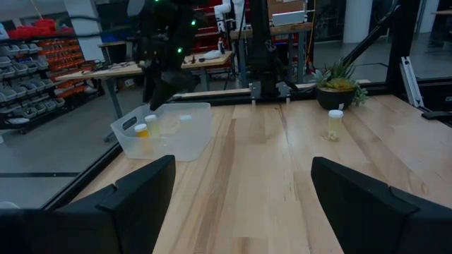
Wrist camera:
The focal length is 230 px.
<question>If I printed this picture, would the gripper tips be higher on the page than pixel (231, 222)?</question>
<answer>yes</answer>
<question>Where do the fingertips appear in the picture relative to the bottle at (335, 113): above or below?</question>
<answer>below</answer>
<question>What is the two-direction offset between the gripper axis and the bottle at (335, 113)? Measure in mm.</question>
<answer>203 millimeters right, 71 millimeters down</answer>
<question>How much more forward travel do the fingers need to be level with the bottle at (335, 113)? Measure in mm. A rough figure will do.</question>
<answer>344 millimeters</answer>
